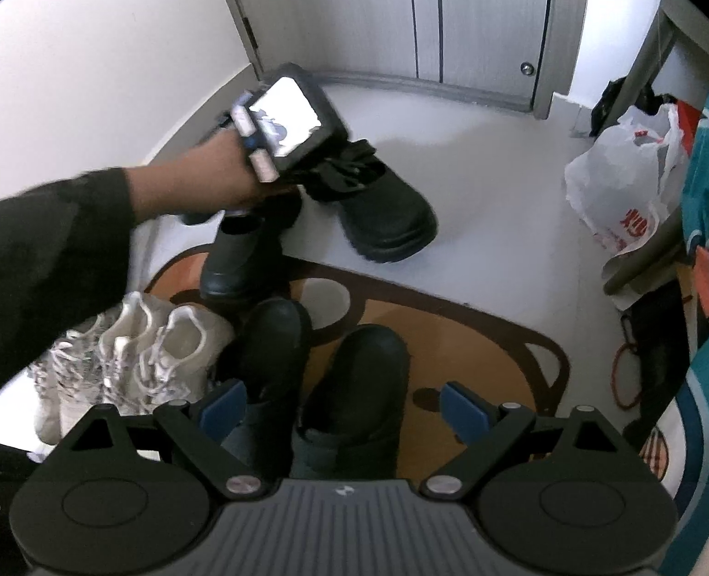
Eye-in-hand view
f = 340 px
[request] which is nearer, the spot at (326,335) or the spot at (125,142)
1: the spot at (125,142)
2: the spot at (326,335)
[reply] 2
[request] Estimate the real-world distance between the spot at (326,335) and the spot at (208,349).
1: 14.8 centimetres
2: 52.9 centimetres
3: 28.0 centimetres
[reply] 1
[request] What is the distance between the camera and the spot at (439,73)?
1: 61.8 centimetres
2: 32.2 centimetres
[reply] 1
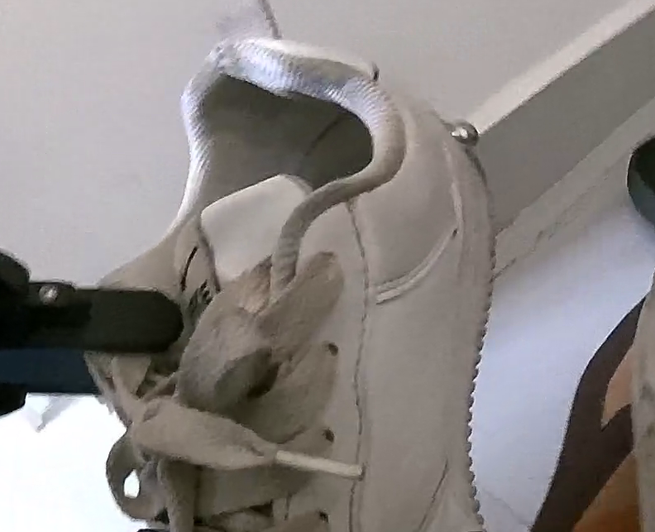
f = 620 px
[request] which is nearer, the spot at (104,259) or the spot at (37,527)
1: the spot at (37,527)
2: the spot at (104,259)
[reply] 2
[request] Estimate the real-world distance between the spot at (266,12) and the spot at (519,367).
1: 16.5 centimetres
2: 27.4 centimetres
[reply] 2
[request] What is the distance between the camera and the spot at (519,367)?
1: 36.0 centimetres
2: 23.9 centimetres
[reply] 1
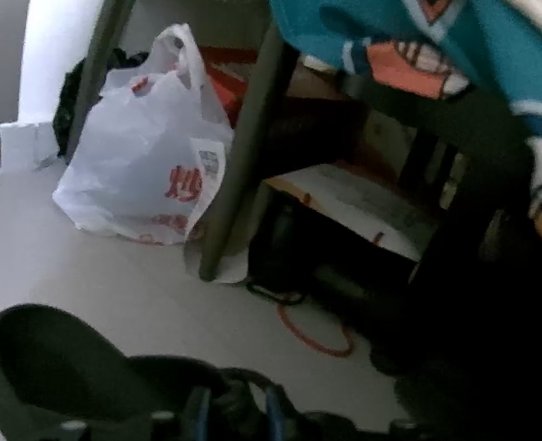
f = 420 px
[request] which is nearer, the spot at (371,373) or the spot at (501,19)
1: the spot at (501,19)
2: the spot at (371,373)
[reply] 1
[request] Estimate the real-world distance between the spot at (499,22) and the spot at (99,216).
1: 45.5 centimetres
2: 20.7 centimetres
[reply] 1
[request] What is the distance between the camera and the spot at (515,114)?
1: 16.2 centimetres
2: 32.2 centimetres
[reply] 1
